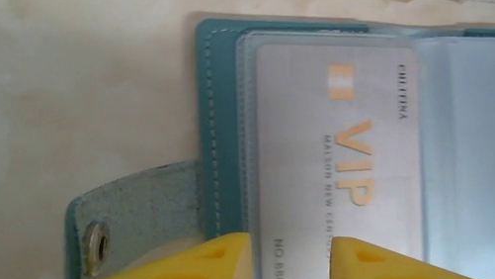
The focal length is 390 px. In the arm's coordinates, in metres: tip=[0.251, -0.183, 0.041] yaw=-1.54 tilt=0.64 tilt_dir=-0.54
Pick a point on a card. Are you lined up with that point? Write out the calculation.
Card: pixel (345, 158)
Where the gripper would land if lowered straight down: (265, 234)
Gap right in the picture ≈ 0.026 m
Gap up in the picture ≈ 0.021 m
Picture right, in the arm's axes = (cos(yaw), sin(yaw)) = (cos(-1.54), sin(-1.54)) = (0.031, -1.000)
Picture up, in the arm's axes = (-sin(yaw), cos(yaw)) = (1.000, 0.031)
Move = gap right × picture right + gap up × picture up = 0.026 × (0.031, -1.000) + 0.021 × (1.000, 0.031) = (0.022, -0.025) m
Target = tip + move = (0.251, -0.183) + (0.022, -0.025) = (0.273, -0.208) m
Distance to move = √(0.022² + (-0.025)²) = 0.033 m
Lined up (within 0.02 m)? 0.033 ≥ 0.02, so no
